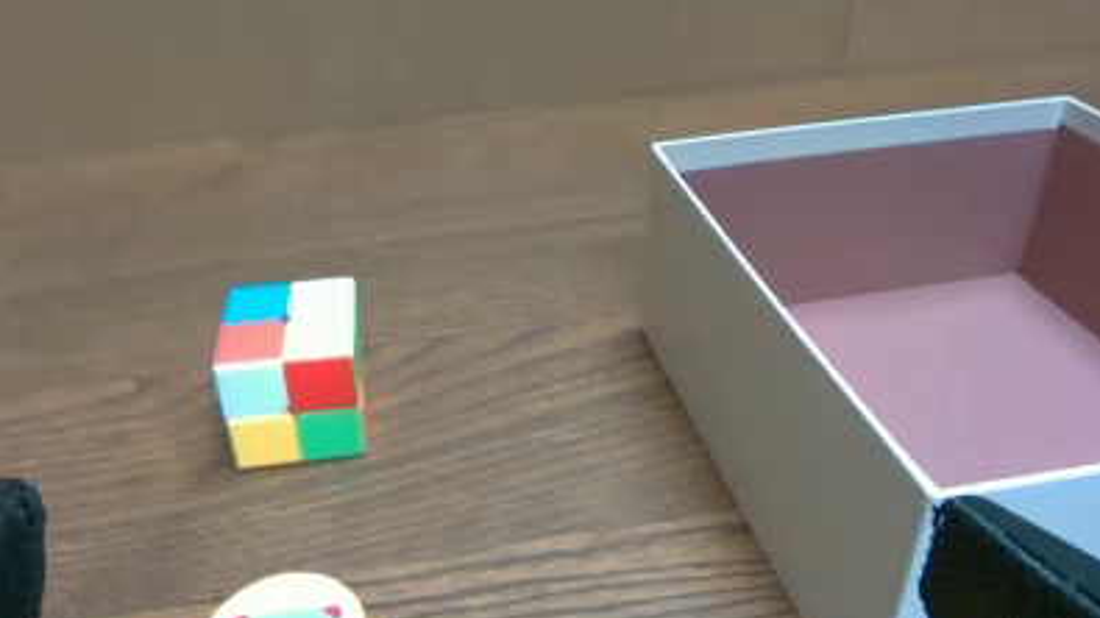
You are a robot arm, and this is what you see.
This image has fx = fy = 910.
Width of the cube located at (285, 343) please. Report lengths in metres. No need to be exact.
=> 0.05 m
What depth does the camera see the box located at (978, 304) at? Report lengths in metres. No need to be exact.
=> 0.41 m
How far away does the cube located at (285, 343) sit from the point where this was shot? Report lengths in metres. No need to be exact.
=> 0.32 m
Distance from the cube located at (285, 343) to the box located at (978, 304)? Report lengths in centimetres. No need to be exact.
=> 31 cm
